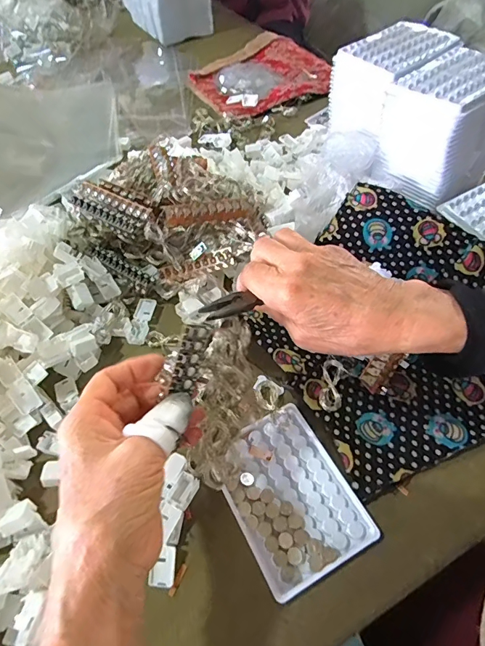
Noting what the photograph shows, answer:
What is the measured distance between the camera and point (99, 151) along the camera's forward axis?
2.136 feet

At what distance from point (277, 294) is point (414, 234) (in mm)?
242

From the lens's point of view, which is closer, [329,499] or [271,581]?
[271,581]

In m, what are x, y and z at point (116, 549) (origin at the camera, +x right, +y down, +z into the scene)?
(-0.061, 0.110, 0.199)

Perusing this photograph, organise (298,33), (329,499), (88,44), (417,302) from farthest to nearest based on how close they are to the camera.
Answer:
(298,33), (88,44), (329,499), (417,302)

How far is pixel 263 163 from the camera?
23.01 inches

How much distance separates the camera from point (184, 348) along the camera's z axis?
26.9 cm

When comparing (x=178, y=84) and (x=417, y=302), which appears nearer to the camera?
(x=417, y=302)

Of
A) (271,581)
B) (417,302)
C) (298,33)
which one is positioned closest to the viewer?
(417,302)

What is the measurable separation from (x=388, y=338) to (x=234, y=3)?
1425mm

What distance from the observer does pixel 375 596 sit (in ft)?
1.00

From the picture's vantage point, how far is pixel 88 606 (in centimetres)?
19.1

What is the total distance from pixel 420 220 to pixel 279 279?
24.7cm

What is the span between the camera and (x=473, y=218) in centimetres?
45.1

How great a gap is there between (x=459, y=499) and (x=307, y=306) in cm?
21.8

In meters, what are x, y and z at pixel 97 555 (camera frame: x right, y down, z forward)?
(-0.069, 0.111, 0.196)

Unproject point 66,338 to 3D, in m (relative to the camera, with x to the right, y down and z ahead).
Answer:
(-0.172, 0.015, 0.400)

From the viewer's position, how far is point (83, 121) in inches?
27.24

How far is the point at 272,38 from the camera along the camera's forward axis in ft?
2.77

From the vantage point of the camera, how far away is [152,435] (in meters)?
0.23

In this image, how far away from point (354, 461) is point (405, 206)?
0.915 feet

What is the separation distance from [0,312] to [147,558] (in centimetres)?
27.8
